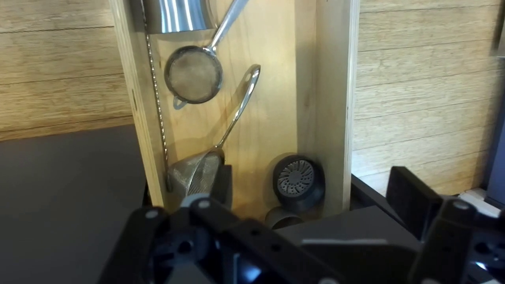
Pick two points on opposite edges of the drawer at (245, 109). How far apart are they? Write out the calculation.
Real size ≈ 26.6 cm
Opposite edges: (132, 109), (352, 109)
Size in pixels = 352 - 132 = 220 px
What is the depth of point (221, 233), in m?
0.094
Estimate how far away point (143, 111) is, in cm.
31.0
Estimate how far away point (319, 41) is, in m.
0.415
